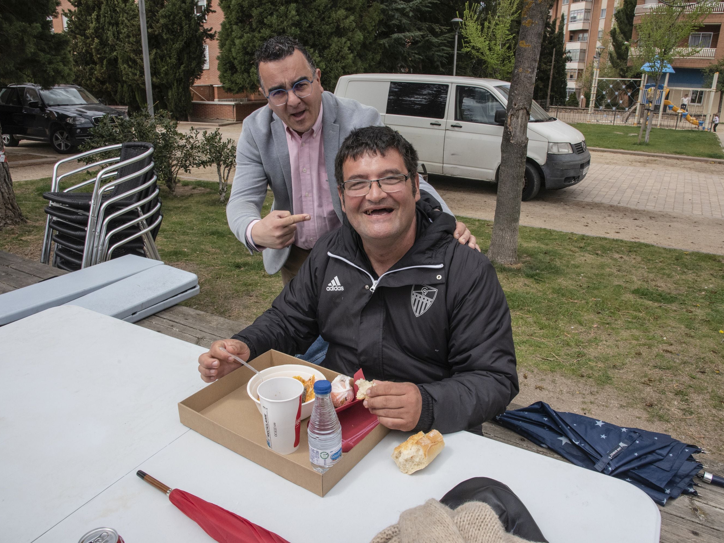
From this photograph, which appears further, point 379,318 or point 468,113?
point 468,113

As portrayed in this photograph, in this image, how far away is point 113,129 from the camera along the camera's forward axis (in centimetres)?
821

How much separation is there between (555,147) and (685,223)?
2.39 metres

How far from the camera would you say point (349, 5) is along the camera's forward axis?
18.2m

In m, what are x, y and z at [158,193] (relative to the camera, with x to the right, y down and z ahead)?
(-1.63, -0.62, 4.14)

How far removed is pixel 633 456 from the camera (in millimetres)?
1838

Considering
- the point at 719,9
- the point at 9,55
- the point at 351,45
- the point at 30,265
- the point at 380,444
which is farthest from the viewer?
the point at 719,9

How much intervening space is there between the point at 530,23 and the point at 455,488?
513cm

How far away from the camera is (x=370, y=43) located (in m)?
19.4

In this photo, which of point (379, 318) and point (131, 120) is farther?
point (131, 120)

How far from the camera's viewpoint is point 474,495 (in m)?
1.16

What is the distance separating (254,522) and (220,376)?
0.62 m

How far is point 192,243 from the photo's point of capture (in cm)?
679

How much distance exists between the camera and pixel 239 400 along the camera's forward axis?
5.51ft

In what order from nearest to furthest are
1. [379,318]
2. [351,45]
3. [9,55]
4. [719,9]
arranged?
[379,318]
[9,55]
[351,45]
[719,9]

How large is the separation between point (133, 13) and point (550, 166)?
17.7 meters

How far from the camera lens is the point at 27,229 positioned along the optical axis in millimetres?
6836

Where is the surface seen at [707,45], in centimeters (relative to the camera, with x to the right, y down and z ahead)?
(2577, -1685, 3748)

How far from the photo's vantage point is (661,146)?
17.3 metres

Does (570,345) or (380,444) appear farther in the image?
(570,345)

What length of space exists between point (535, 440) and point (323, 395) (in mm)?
1137

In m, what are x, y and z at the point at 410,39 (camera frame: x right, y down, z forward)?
(1.92, -9.08, 19.95)

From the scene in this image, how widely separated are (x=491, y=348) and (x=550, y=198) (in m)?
8.68
